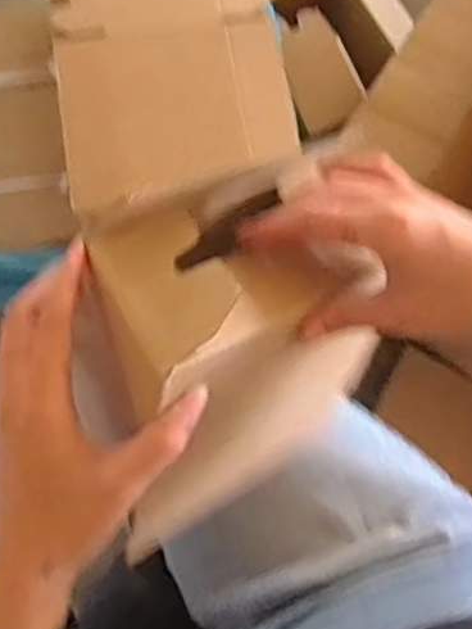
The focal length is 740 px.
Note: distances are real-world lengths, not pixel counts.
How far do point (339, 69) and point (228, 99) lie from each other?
330 mm

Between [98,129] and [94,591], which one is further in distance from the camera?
[98,129]

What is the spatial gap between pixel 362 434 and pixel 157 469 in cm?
25.5

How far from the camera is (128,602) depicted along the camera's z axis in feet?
1.888

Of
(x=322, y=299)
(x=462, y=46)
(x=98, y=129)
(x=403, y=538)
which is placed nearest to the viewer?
(x=322, y=299)

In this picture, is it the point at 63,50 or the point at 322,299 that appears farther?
the point at 63,50

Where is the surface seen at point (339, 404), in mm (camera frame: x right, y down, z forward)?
(75, 63, 560)

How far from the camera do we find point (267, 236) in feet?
1.238

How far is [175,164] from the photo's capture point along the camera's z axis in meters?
0.649

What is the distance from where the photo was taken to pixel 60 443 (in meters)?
0.340

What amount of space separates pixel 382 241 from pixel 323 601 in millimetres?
269

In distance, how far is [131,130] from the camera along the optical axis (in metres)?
0.641

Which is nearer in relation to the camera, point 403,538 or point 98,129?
point 403,538

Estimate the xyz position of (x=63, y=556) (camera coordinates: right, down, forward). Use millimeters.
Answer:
(-77, 105, 349)

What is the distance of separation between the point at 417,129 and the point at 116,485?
64.2 cm

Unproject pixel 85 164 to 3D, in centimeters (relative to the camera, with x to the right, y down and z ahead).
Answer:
(-13.3, -13.3, 63.5)

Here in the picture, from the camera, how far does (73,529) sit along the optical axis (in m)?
0.346

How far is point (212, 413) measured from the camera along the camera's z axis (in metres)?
0.467

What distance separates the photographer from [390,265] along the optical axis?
0.355 m

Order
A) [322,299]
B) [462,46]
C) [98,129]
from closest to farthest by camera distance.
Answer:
[322,299] → [98,129] → [462,46]

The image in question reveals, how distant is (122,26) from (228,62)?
108 mm

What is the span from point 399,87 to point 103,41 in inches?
15.27

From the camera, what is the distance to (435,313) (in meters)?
0.365
